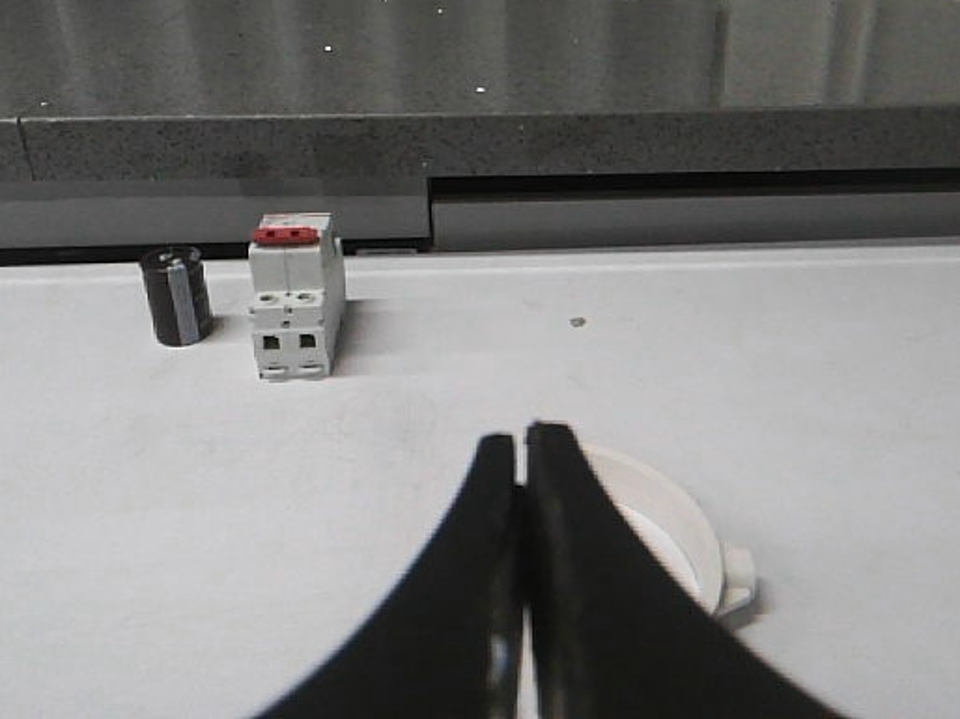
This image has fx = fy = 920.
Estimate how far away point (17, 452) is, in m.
0.42
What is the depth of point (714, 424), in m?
0.43
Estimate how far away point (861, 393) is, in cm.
45.0
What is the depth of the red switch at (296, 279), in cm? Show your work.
Physical size: about 8.2 cm
Endpoints: (296, 213), (296, 376)
Apparent size = 376 - 213 = 163 px
Depth = focal length * physical size / apparent size = 920 * 8.2 / 163 = 46.3 cm
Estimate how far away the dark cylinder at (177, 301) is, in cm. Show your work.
Physical size: about 5.1 cm
Endpoints: (168, 250), (186, 345)
Apparent size = sqrt((186 - 168)^2 + (345 - 250)^2) = 97 px
Depth = focal length * physical size / apparent size = 920 * 5.1 / 97 = 48.4 cm
